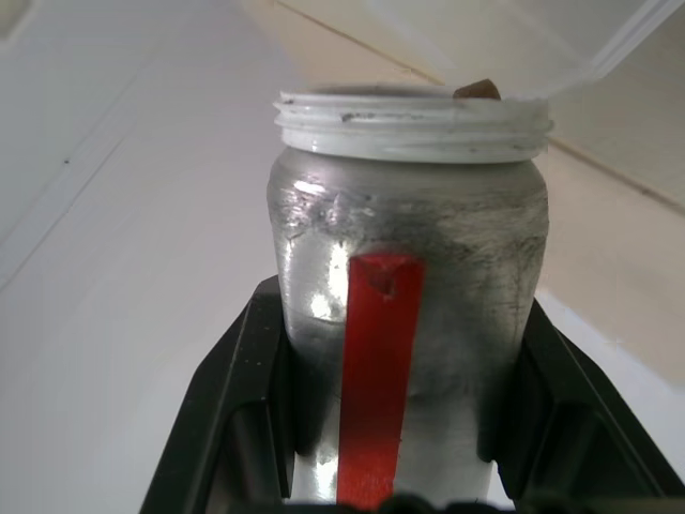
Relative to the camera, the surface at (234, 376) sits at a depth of 2.4 inches.
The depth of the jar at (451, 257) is 2.2 inches.
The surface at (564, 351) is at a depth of 2.6 inches.
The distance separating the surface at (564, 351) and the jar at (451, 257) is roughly 1.1 inches.
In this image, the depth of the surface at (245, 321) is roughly 2.8 inches.
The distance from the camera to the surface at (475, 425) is 2.6 inches.
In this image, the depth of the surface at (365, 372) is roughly 2.4 inches.
